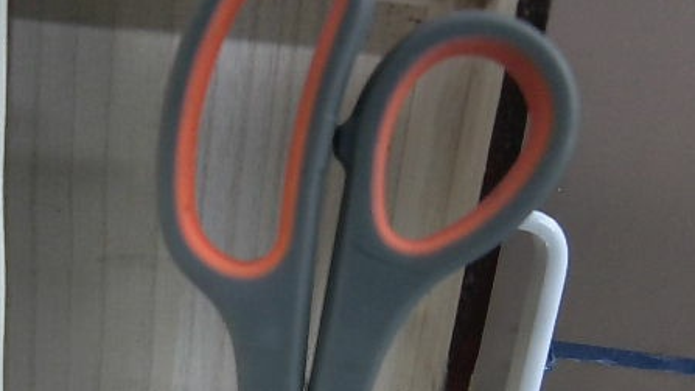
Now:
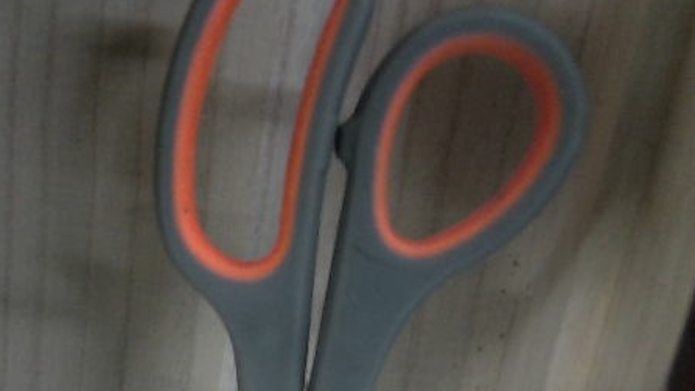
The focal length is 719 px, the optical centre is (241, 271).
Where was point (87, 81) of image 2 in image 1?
[64, 168]
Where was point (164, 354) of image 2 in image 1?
[130, 361]
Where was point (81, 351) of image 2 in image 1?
[67, 364]
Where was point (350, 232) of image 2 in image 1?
moved
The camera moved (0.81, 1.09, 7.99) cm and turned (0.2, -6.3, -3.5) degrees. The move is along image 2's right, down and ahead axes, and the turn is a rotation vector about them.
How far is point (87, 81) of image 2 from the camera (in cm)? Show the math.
Match in image 1: (64, 168)
Lens distortion: small
Without the rotation = (64, 168) rotated by (-0.2, 6.3, 3.5) degrees = (152, 165)
Shift in y = 165 − 81 = 84 px
Pixels from centre = 165 − 271 = -106 px
Depth = (focal length × move down − pixels from centre × move ahead) ÷ shift = (719 × 1.09 − (-106) × 7.99) ÷ 84 = (783.71 − (-846.94)) ÷ 84 = 1630.65 ÷ 84 = 19.4 cm
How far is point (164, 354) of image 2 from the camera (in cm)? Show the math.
Match in image 1: (130, 361)
Lens distortion: small
Without the rotation = (130, 361) rotated by (-0.2, 6.3, 3.5) degrees = (205, 358)
Shift in x = 205 − 164 = 41 px
Pixels from centre = 205 − 241 = -36 px
Depth = (focal length × move right − pixels from centre × move ahead) ÷ shift = (719 × 0.81 − (-36) × 7.99) ÷ 41 = (582.39 − (-287.64)) ÷ 41 = 870.03 ÷ 41 = 21.2 cm
